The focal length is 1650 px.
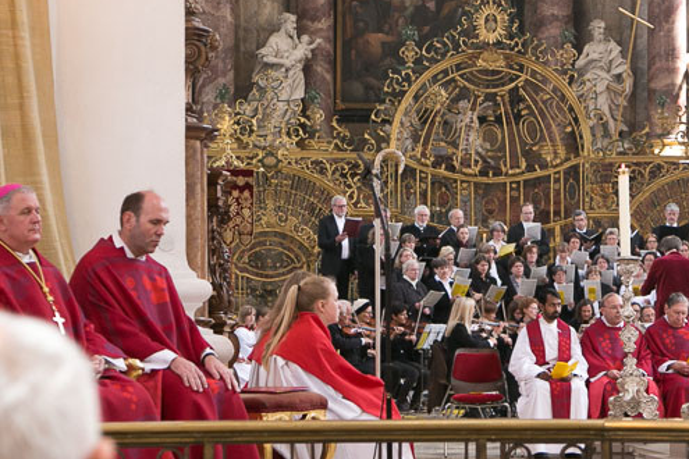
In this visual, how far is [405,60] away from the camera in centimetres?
2334

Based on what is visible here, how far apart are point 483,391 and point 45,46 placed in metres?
5.82

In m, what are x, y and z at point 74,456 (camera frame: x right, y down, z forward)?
(-0.26, 0.22, 1.62)

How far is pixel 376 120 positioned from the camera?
835 inches

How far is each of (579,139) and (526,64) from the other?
1373mm

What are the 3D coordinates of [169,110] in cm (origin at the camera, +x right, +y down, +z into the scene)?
(-93, -64, 891)

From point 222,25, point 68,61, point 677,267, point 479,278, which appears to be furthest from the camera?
point 222,25

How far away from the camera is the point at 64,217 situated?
847 centimetres

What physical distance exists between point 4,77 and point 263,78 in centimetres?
1443

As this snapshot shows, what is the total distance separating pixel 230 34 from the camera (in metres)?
22.2

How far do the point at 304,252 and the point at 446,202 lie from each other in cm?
214

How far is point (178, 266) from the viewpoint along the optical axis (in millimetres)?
8988

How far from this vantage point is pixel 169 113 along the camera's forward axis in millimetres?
8907

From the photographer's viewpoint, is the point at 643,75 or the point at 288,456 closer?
the point at 288,456

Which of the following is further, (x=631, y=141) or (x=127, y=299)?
(x=631, y=141)

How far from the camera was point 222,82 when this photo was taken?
21974mm

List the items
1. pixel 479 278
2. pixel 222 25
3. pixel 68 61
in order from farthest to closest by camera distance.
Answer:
pixel 222 25 > pixel 479 278 > pixel 68 61

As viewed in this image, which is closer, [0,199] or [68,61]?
[0,199]

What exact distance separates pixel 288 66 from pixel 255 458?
613 inches

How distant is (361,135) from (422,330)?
8.71 m

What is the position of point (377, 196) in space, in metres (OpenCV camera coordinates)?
(0.17, -0.17, 8.49)

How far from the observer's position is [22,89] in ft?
26.9

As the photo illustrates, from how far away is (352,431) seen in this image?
210 inches
